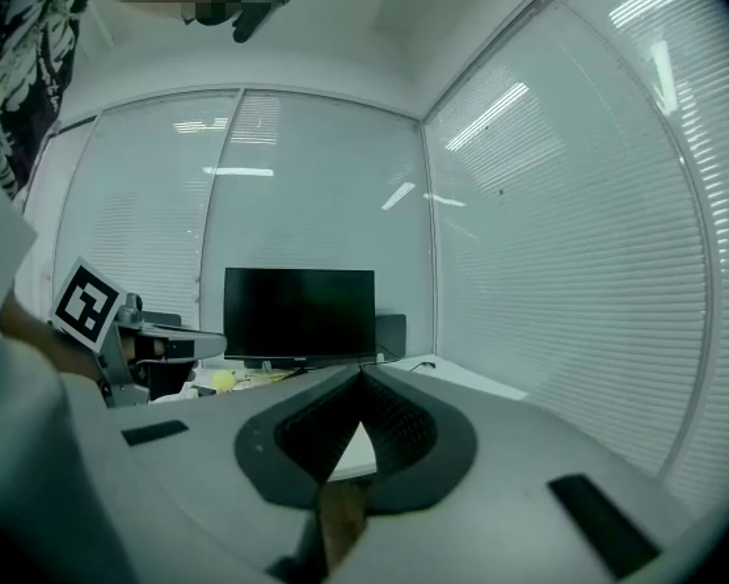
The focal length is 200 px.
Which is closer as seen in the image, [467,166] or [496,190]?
[496,190]

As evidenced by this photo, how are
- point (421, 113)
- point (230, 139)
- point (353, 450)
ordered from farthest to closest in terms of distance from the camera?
point (421, 113) > point (230, 139) > point (353, 450)

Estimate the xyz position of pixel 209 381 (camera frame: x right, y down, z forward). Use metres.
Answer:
(-0.624, 0.379, 0.651)

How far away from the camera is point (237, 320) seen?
0.696 meters

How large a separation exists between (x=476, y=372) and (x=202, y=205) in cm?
159.3

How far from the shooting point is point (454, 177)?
0.953 metres

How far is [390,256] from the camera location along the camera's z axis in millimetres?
1080

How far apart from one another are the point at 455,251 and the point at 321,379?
108.2 cm

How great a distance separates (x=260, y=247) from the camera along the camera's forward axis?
869 millimetres

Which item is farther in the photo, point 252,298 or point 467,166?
point 467,166

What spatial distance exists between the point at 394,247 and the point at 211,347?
3.296 feet

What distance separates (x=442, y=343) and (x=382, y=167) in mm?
1120

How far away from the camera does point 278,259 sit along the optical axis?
2.944 feet

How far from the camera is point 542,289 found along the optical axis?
0.581 m

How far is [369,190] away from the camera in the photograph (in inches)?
40.87

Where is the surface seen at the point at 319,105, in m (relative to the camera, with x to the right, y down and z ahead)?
(-0.289, -1.198, 0.938)

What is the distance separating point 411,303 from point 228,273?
92.5cm

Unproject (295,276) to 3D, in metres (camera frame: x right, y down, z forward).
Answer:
(-0.276, -0.061, 0.763)

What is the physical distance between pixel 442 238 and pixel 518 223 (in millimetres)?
485

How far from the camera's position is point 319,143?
94.3 cm

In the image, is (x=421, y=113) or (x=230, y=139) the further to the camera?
(x=421, y=113)

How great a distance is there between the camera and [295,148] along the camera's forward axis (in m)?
0.903

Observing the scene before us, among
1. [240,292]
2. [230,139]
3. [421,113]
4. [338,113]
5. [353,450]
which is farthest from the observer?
[421,113]
